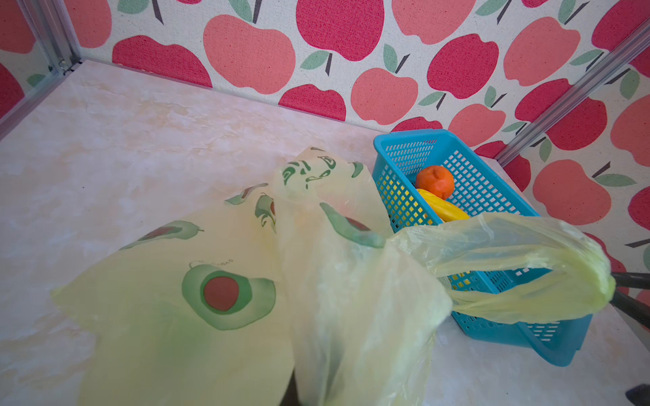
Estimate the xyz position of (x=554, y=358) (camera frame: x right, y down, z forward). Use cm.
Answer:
(24.7, 15.8, 24.0)

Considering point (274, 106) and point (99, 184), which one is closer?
point (99, 184)

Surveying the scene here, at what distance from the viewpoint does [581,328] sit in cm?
27.3

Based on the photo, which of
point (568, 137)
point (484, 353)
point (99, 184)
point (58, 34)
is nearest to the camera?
point (99, 184)

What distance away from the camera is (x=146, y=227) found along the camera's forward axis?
28.2 centimetres

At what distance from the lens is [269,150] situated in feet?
1.437

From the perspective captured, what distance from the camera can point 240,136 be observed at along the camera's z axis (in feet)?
1.420

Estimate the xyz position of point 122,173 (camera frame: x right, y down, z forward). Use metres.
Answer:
(-0.274, -0.033, 0.312)

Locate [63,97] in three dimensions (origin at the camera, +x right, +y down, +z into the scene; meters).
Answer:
(-0.402, -0.148, 0.354)

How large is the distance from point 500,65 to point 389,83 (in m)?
0.289

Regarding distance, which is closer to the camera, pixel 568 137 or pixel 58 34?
pixel 58 34

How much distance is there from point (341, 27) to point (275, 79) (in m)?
0.174

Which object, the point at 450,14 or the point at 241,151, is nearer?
the point at 241,151

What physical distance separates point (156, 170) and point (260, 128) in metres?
0.202

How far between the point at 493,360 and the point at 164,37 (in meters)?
0.773

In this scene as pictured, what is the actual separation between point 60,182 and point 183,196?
134 mm

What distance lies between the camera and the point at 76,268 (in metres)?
0.236

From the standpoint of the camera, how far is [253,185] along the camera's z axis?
0.372m

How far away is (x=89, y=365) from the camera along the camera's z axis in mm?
199

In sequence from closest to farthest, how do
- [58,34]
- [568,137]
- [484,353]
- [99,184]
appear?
1. [99,184]
2. [484,353]
3. [58,34]
4. [568,137]

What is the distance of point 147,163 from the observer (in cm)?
33.4

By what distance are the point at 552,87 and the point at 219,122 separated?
35.14 inches

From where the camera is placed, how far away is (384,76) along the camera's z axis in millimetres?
559
